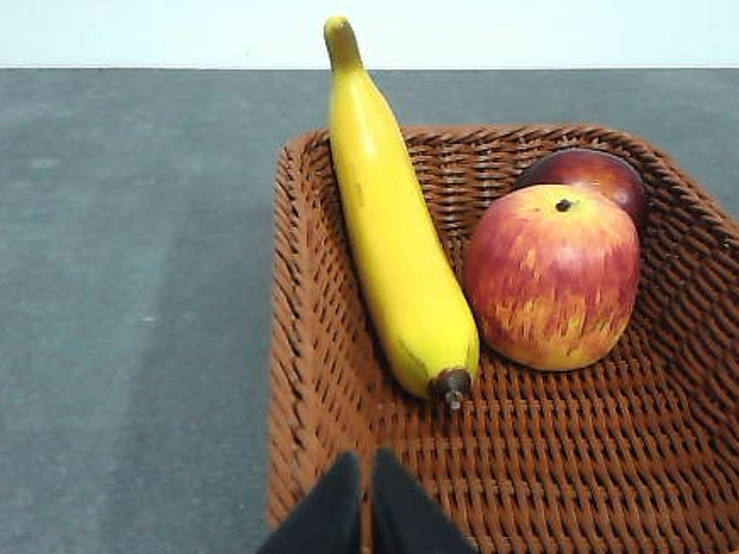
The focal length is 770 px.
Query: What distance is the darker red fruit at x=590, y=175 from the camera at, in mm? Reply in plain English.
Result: The camera sees the darker red fruit at x=590, y=175 at a depth of 354 millimetres.
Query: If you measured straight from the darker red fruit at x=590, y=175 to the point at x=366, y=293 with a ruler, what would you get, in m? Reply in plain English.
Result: The direct distance between the darker red fruit at x=590, y=175 and the point at x=366, y=293 works out to 0.119 metres.
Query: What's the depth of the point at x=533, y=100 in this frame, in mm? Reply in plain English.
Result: The estimated depth of the point at x=533, y=100 from the camera is 673 millimetres.
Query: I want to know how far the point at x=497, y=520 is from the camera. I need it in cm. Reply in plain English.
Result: The distance from the camera to the point at x=497, y=520 is 25.7 centimetres.
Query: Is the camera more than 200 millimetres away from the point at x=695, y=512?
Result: yep
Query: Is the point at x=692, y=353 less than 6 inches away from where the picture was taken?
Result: nope
